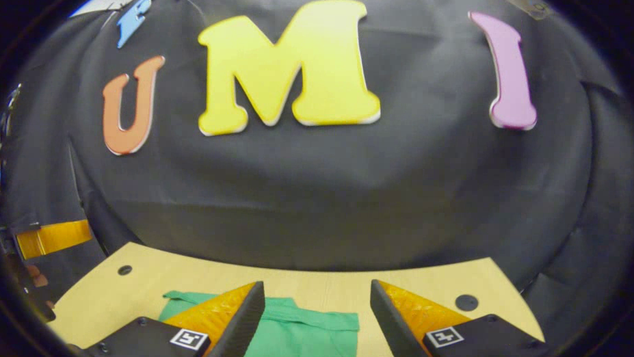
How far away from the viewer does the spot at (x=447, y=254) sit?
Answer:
40.9 centimetres.
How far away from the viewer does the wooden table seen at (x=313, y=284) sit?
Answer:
41.6 centimetres.
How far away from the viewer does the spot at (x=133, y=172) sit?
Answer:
43.8 centimetres.
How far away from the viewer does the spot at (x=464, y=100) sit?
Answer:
29.9 centimetres.
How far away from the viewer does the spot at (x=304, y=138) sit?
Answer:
37.2 centimetres.
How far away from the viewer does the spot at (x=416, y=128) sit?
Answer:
33.4 centimetres.
